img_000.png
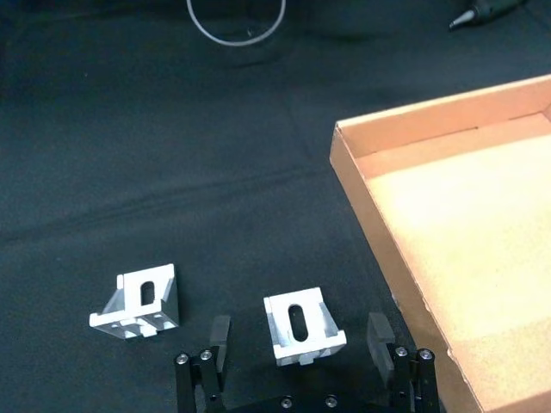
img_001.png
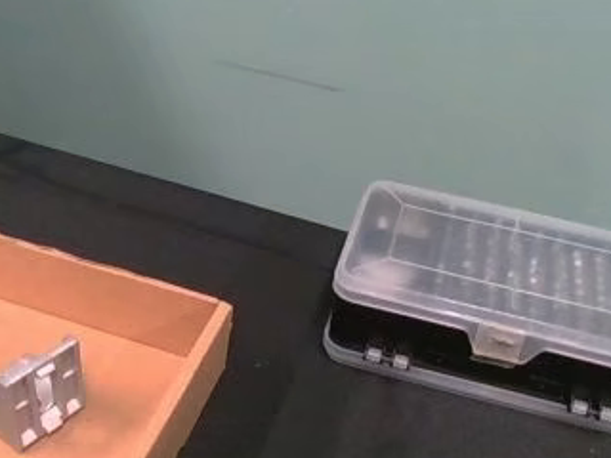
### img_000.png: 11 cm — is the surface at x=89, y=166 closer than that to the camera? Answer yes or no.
No

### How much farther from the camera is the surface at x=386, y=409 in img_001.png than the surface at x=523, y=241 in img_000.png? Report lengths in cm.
10.8 cm

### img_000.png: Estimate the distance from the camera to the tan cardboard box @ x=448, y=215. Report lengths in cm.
Roughly 24.1 cm

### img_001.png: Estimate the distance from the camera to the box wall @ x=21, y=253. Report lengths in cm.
Roughly 34.2 cm

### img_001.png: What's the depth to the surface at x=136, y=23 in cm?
Roughly 72.9 cm

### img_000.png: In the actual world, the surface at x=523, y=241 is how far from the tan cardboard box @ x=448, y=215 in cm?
Roughly 5.2 cm

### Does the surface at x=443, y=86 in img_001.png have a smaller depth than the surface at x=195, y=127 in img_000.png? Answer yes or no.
No

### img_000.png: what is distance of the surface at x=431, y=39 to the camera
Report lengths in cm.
Roughly 34.7 cm

